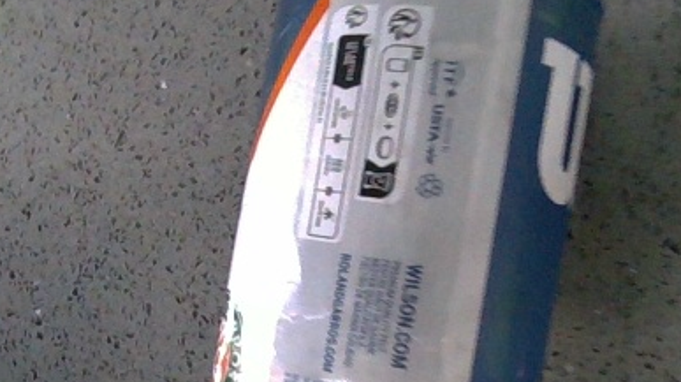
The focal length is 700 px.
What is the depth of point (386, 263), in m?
0.130
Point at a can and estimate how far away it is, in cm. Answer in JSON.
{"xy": [379, 365], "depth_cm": 13.1}
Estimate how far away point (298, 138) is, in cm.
13.8
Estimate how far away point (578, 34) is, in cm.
13.5
